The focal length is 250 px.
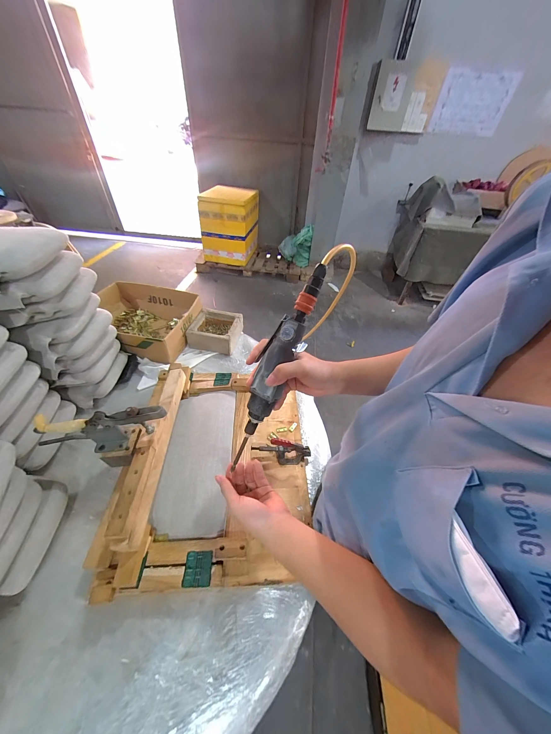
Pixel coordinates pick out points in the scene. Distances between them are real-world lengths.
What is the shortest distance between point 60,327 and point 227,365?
0.462m

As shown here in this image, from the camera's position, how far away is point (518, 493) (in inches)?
5.73

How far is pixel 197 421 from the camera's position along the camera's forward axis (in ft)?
2.121

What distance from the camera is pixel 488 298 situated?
0.214m

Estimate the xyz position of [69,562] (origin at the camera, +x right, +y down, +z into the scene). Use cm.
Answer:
(-40.5, 38.5, 49.4)

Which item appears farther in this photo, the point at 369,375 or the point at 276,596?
the point at 276,596

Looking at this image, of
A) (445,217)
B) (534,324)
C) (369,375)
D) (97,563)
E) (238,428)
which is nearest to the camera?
(534,324)

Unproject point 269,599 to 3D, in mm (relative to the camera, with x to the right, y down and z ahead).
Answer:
(-11, 438, 473)

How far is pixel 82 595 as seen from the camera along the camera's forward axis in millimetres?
466

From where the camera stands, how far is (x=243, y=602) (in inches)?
18.38

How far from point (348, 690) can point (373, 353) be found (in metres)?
1.943

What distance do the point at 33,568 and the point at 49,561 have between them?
0.104ft

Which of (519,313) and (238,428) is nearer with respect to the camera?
(519,313)

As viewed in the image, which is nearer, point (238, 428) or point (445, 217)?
point (238, 428)

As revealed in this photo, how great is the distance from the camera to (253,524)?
1.256 feet

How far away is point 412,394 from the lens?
0.802 ft

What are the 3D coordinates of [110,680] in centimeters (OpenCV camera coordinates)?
(-26.0, 49.4, 39.5)

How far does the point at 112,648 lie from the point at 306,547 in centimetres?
39.0

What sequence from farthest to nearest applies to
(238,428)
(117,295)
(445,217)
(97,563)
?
(445,217) → (117,295) → (238,428) → (97,563)

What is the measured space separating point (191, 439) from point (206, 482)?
0.113 m

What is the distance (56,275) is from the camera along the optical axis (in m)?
0.563

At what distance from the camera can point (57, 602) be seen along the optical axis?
0.453 m

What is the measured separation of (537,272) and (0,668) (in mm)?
829
